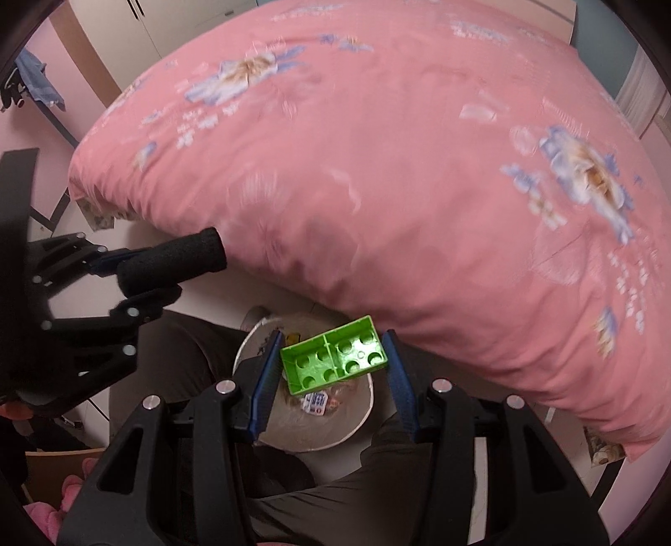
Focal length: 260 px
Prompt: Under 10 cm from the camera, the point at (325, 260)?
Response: No

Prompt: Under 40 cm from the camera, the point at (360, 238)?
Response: Yes

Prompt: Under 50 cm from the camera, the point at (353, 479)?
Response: Yes

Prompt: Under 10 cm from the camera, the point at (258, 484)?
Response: No

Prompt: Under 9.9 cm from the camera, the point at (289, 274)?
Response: No

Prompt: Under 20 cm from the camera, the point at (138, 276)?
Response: Yes

